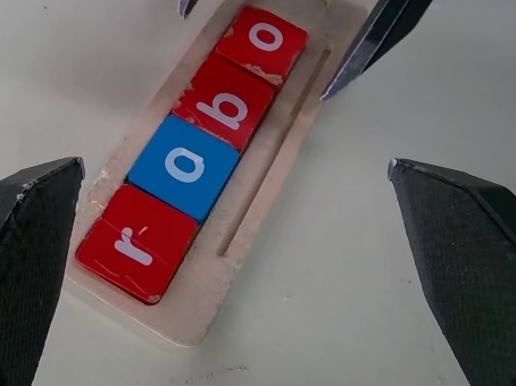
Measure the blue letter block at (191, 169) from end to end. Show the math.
Physical span ≈ 3.2 cm
Opposite edges: (147, 145), (222, 187)
Span in pixels = √((222 − 147)² + (187 − 145)²) = 86 px
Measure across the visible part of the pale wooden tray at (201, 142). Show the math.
Physical span ≈ 6.0 cm
Opposite edges: (143, 112), (282, 183)
Span in pixels = √((282 − 143)² + (183 − 112)²) = 156 px
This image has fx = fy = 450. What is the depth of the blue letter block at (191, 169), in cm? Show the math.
Distance = focal length × physical span / span in pixels = 450 × 3.2 / 86 = 16.7 cm
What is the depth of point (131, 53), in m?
0.192
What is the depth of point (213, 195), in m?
0.162
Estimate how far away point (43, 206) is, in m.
0.081
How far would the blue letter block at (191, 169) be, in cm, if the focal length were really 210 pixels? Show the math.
Distance = focal length × physical span / span in pixels = 210 × 3.2 / 86 = 7.8 cm
